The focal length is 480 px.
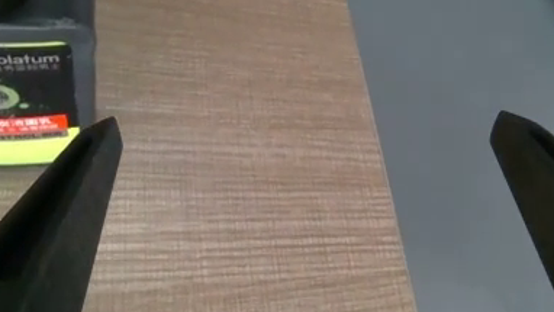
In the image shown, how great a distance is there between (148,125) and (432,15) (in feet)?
4.759

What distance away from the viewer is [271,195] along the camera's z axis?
0.788 feet

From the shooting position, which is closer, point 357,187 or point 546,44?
point 357,187

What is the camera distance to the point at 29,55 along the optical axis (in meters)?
0.134

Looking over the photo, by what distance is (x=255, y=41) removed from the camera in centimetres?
27.6

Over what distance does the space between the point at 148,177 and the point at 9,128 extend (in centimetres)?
7.0

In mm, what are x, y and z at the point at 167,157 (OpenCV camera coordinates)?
(-54, 1, 230)

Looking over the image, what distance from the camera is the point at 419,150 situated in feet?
4.119

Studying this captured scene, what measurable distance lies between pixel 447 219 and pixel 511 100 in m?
0.507

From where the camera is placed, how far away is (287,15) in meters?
0.293

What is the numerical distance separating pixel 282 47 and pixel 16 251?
22.4 centimetres

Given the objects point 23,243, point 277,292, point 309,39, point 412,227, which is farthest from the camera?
point 412,227

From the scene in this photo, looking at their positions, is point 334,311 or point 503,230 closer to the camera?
point 334,311

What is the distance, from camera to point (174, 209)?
22.0cm

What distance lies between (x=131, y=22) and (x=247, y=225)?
0.127 meters

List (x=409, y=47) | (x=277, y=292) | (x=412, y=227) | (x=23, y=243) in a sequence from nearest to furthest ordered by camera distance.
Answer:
(x=23, y=243), (x=277, y=292), (x=412, y=227), (x=409, y=47)

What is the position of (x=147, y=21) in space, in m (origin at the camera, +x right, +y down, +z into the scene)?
(-0.072, -0.074, 0.258)

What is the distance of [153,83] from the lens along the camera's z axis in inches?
9.57

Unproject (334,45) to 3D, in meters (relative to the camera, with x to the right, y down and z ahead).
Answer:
(0.035, -0.069, 0.296)

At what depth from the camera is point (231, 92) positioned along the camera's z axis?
0.257m

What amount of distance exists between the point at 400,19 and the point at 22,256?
1494 millimetres

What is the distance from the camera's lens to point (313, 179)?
25.2 centimetres

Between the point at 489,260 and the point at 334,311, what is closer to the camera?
the point at 334,311
